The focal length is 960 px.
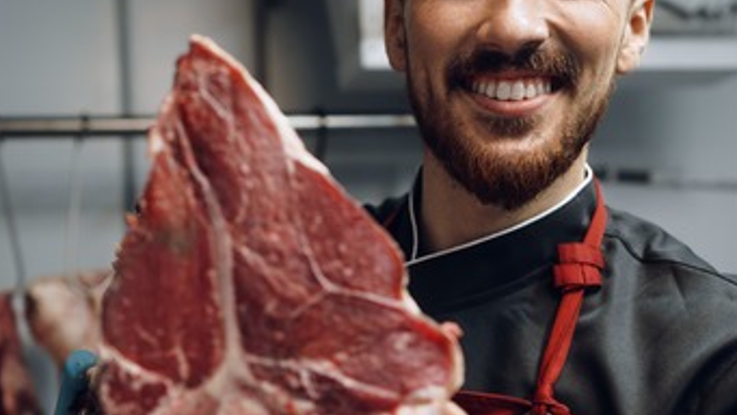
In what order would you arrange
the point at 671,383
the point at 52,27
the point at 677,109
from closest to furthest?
the point at 671,383
the point at 52,27
the point at 677,109

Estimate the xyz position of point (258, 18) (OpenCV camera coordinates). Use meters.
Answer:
(-0.31, -0.53, 2.74)

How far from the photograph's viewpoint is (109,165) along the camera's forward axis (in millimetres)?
2626

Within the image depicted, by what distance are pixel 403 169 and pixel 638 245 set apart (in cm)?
120

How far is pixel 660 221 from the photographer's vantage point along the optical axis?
3067 mm

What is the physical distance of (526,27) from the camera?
4.84ft

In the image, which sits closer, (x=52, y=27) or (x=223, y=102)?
(x=223, y=102)

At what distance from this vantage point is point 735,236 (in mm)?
3151

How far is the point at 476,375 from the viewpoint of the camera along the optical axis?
4.99ft

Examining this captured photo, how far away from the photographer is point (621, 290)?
1.58 m

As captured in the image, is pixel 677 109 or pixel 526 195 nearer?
pixel 526 195

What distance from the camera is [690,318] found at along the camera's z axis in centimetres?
152

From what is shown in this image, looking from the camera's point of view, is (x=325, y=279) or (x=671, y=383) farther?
(x=671, y=383)

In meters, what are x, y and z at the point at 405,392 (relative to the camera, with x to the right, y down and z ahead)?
(0.03, 0.17, 0.90)

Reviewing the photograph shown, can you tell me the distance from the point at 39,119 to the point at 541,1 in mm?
1323

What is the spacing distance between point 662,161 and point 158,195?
7.91 ft

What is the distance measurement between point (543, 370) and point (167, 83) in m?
1.63

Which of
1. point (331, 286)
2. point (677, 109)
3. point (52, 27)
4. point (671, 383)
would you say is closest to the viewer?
point (331, 286)

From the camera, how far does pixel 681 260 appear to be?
164cm

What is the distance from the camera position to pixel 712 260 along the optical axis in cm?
310

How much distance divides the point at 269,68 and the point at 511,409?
5.16ft

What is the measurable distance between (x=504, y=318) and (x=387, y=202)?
519 millimetres

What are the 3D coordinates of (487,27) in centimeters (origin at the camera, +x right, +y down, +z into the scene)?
(18, -27, 149)
